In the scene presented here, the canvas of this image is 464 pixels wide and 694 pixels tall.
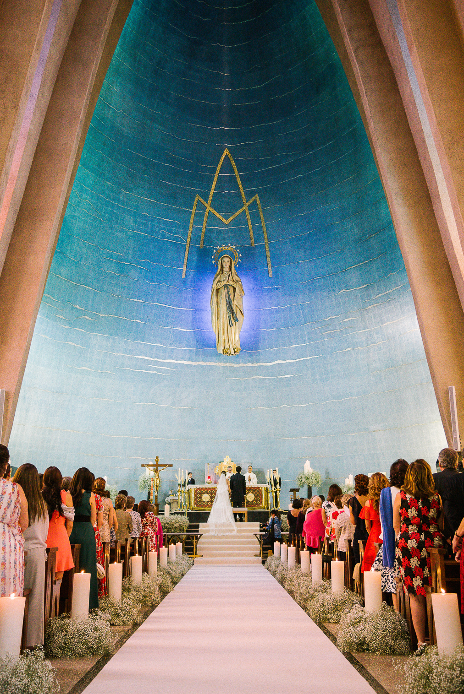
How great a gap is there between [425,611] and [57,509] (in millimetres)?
2657

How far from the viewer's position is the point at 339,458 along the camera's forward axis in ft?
51.2

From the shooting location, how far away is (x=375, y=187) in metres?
14.6

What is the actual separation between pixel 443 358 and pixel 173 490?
9.54m

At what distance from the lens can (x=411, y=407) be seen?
13491 millimetres

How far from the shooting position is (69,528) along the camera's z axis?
4.55 metres

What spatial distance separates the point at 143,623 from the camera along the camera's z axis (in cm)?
541

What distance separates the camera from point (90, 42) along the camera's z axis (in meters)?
11.0

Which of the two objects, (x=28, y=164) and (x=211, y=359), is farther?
(x=211, y=359)

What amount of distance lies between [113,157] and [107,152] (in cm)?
25

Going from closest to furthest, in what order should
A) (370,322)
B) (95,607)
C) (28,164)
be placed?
(95,607) → (28,164) → (370,322)

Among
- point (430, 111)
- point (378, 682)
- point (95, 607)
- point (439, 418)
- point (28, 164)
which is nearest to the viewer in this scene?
point (378, 682)

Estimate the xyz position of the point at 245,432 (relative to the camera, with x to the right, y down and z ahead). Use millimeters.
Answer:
(409, 2502, 17409)

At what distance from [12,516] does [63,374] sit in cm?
1184

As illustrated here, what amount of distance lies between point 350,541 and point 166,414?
36.9ft

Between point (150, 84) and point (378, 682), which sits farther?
point (150, 84)

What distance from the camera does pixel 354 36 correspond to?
11066 mm

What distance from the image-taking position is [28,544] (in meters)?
3.84

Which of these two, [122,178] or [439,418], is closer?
[439,418]

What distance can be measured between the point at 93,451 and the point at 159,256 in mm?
5905

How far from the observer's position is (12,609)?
2.86 meters

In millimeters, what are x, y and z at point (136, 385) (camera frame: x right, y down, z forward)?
(-2708, 1097, 16808)

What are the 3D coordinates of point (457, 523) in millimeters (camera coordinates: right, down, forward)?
(1398, 1097, 3699)
